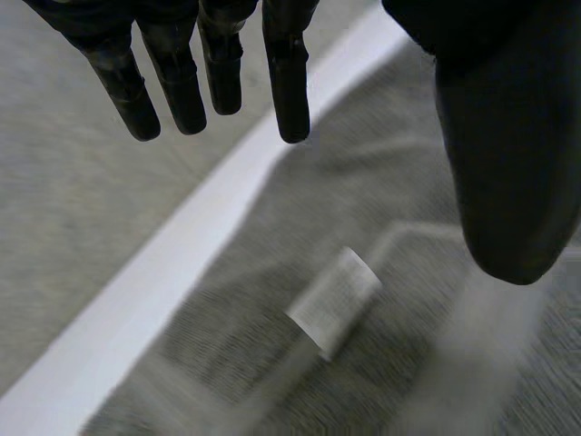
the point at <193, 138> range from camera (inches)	24.8
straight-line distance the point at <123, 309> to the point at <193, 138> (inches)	12.5
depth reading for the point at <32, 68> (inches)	19.0
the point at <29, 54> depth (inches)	19.0
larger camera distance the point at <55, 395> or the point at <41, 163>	point at <41, 163>
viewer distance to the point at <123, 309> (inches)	17.8
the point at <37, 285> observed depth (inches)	19.5
